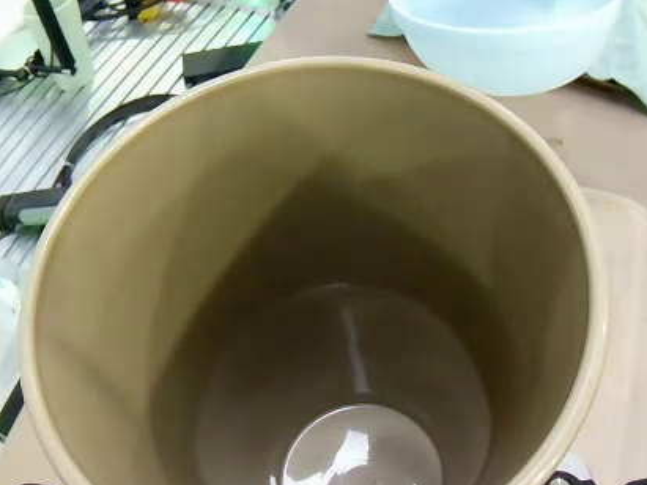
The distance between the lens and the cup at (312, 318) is 6.2 in.
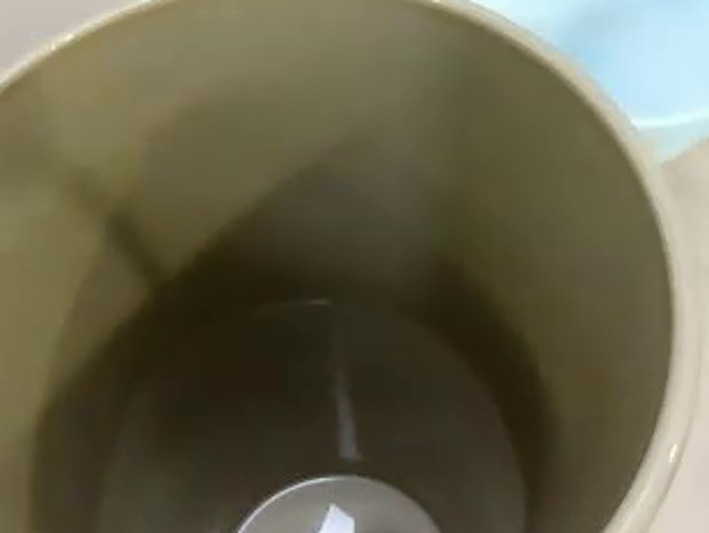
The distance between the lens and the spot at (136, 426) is 5.7 in.
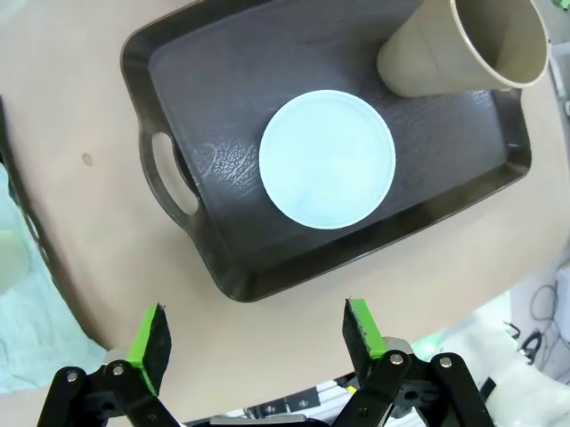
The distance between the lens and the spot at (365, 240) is 12.4 in.
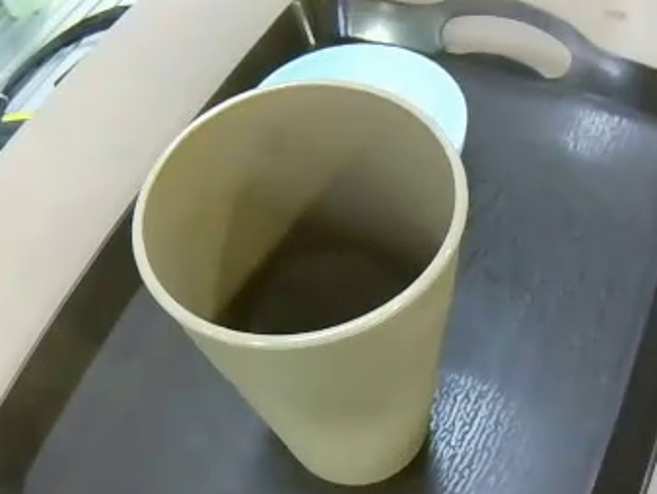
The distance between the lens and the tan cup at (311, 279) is 10.8 in.
